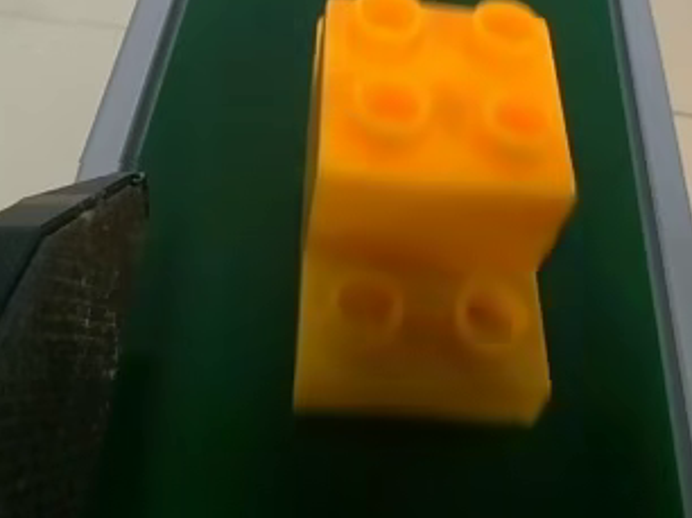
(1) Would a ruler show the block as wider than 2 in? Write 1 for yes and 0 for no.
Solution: 0
